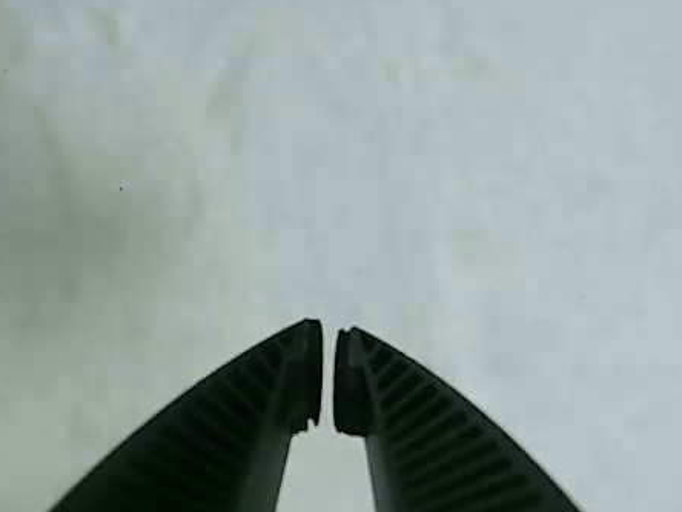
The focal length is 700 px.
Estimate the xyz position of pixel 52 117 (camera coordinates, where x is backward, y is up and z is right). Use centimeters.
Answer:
(-19.8, 3.9, -8.2)

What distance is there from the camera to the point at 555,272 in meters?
0.208

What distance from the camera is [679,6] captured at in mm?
200

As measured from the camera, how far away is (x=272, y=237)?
0.669 ft

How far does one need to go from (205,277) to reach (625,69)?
0.136m

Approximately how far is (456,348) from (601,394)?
46 mm

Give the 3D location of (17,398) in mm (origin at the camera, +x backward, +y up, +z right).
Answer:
(-207, -42, -95)

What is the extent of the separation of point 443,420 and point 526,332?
0.111 metres

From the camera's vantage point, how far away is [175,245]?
0.203 metres

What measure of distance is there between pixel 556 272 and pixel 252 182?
0.308 ft

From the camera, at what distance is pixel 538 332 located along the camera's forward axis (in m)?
0.210

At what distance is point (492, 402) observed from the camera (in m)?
0.211

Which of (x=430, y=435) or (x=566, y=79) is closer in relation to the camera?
(x=430, y=435)

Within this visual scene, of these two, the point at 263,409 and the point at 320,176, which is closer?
the point at 263,409

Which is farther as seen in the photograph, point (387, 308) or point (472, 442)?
point (387, 308)

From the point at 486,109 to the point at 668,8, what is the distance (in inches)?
2.34

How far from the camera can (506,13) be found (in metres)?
0.199

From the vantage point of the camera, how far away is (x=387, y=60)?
199 mm

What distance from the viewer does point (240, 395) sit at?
11.1cm

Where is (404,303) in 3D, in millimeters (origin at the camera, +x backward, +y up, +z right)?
(-207, -14, 19)
